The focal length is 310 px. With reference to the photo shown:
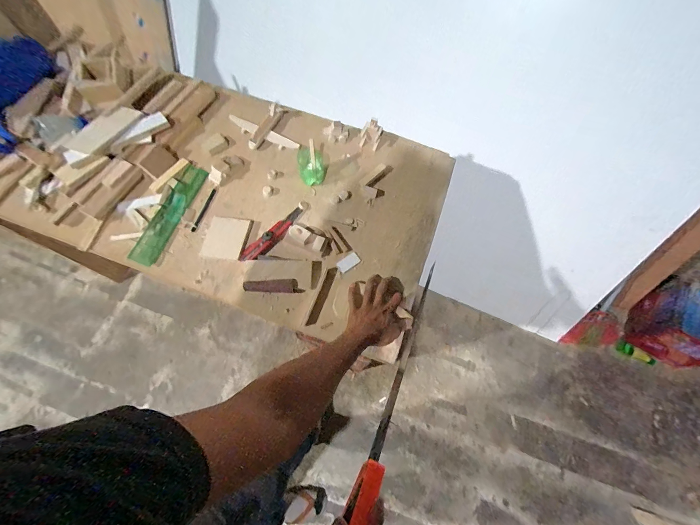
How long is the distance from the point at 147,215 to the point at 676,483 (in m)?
1.959

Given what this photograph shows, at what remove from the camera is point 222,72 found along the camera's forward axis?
113.4 cm

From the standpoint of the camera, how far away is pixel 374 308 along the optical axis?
23.32 inches

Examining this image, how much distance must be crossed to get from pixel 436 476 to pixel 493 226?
0.977 meters

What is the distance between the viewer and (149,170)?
0.714 metres

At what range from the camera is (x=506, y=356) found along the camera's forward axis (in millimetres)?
1340

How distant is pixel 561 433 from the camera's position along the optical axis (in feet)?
3.953

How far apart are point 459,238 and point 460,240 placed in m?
0.014

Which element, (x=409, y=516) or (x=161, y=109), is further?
(x=409, y=516)

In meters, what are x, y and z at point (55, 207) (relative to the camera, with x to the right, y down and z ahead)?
(-0.644, -0.120, 0.676)

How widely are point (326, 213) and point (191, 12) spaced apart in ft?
2.942

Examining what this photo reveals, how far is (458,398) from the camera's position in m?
1.259

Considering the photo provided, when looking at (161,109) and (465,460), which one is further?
(465,460)

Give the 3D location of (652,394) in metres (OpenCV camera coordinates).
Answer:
(1.230, 0.537, 1.258)

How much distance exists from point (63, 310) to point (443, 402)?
1.711 meters

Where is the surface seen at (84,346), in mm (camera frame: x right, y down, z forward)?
(-1146, 362, 1335)

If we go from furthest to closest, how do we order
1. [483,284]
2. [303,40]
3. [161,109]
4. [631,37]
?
[483,284]
[303,40]
[631,37]
[161,109]

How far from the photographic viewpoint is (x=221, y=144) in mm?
760

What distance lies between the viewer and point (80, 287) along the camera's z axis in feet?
4.470

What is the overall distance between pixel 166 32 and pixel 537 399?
6.536ft

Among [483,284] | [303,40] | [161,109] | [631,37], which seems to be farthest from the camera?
[483,284]

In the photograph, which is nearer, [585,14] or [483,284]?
[585,14]

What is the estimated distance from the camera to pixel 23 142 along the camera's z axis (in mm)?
699
